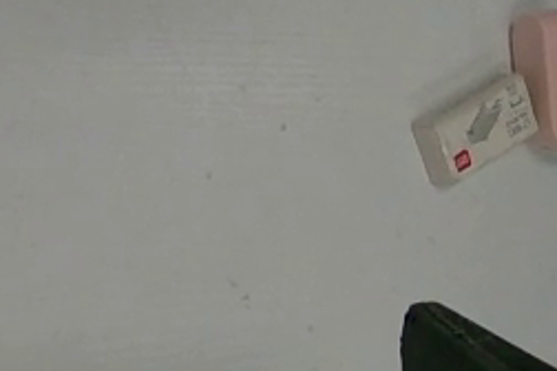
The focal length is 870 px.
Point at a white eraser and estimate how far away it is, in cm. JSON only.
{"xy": [494, 120], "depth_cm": 38.4}
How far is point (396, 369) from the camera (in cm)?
39.7
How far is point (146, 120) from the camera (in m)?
0.340
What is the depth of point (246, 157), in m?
0.358
